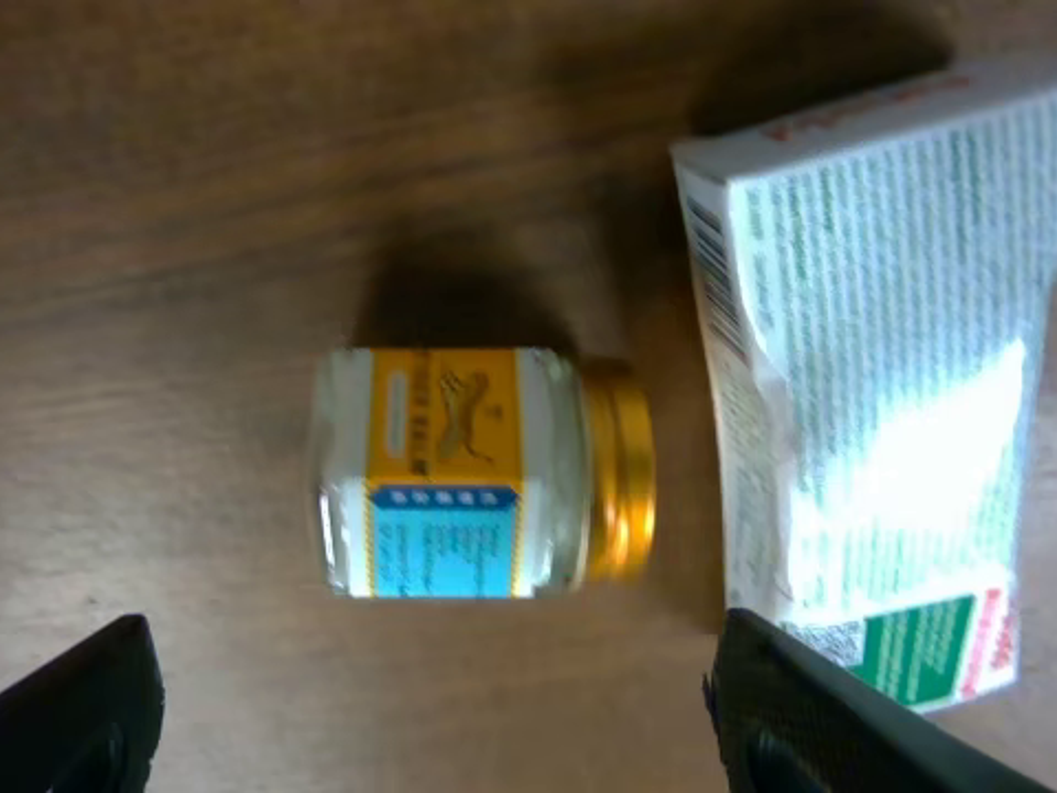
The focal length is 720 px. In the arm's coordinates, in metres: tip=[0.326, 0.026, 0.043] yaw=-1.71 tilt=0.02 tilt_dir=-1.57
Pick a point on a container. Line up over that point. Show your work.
Container: pixel (481, 452)
Going straight down, the gripper lands at: (436, 575)
Gap right in the picture ≈ 0.006 m
Gap up in the picture ≈ 0.020 m
Picture right, in the arm's axes = (cos(yaw), sin(yaw)) = (cos(-1.71), sin(-1.71)) = (-0.139, -0.990)
Picture up, in the arm's axes = (-sin(yaw), cos(yaw)) = (0.990, -0.139)
Move = gap right * picture right + gap up * picture up = 0.006 * (-0.139, -0.990) + 0.020 * (0.990, -0.139) = (0.019, -0.009) m
New position = tip + move = (0.326, 0.026) + (0.019, -0.009) = (0.345, 0.017) m
Distance to move = sqrt(0.019^2 + (-0.009)^2) = 0.021 m
Lined up before the move (within 0.02 m)? 0.021 >= 0.02, so no
